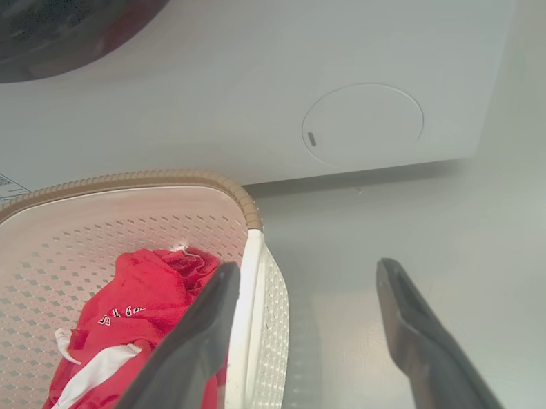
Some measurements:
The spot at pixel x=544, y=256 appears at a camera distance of 0.255 m.
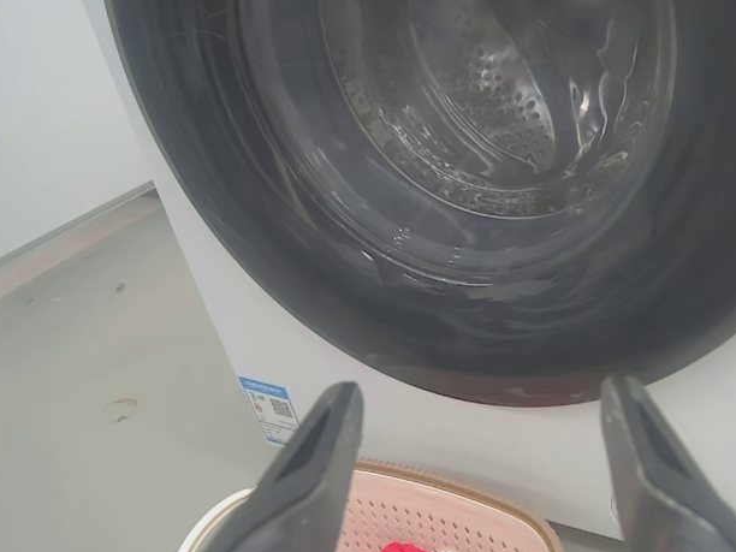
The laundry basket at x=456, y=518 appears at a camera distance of 0.493 m.
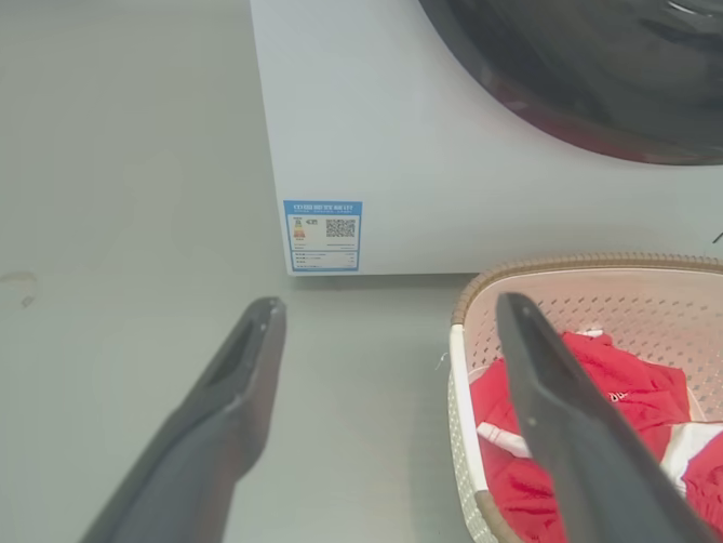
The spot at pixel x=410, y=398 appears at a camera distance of 0.505 m.
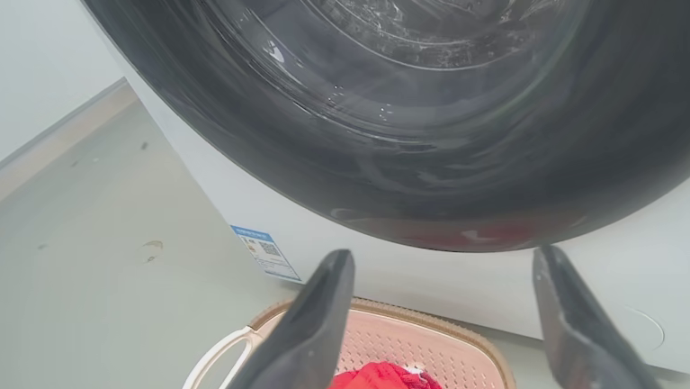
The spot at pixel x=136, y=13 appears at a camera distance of 0.333 m.
